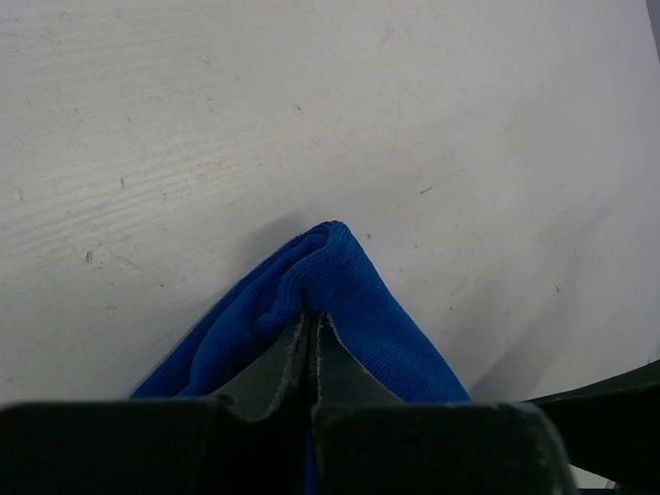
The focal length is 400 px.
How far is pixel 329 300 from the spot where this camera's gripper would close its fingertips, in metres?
0.008

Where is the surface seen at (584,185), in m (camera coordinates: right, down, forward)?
(0.196, -0.052, 0.315)

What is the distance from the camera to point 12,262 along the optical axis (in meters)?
0.118

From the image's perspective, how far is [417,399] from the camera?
0.156m

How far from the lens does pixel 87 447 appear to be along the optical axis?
0.103 feet

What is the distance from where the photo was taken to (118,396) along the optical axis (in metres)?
0.131

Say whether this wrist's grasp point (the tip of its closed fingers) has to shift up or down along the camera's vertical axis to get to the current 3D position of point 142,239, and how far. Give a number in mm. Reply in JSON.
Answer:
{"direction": "up", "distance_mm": 28}

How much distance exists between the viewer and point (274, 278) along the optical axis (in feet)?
0.492

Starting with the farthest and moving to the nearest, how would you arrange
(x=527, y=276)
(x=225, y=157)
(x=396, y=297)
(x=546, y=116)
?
1. (x=546, y=116)
2. (x=527, y=276)
3. (x=396, y=297)
4. (x=225, y=157)

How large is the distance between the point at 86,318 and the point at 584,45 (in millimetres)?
399

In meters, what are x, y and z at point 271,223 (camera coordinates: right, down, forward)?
(-0.027, -0.011, 0.165)

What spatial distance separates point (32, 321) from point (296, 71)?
0.137 meters

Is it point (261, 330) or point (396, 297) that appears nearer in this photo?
point (261, 330)

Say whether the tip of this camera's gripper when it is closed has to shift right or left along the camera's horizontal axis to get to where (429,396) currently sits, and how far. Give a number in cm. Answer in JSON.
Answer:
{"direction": "right", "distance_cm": 4.5}

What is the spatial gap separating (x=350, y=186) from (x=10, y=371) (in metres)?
0.141

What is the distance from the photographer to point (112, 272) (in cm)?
13.3

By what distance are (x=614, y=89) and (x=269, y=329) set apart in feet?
1.272

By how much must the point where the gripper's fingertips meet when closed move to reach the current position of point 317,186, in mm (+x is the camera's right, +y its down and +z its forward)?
(-1, -53, 30)

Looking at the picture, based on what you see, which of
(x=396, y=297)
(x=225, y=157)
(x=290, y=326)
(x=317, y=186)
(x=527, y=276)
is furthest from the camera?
(x=527, y=276)

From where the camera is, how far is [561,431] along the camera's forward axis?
186mm

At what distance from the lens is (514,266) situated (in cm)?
25.6

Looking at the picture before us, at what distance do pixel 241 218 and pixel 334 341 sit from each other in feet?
0.234

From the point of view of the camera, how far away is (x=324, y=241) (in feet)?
0.498

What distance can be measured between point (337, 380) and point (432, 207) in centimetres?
15.2

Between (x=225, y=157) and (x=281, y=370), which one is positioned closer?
(x=281, y=370)

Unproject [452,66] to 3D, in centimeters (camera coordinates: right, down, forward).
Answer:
(6.8, -10.8, 23.4)

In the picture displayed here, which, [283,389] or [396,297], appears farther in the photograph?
[396,297]
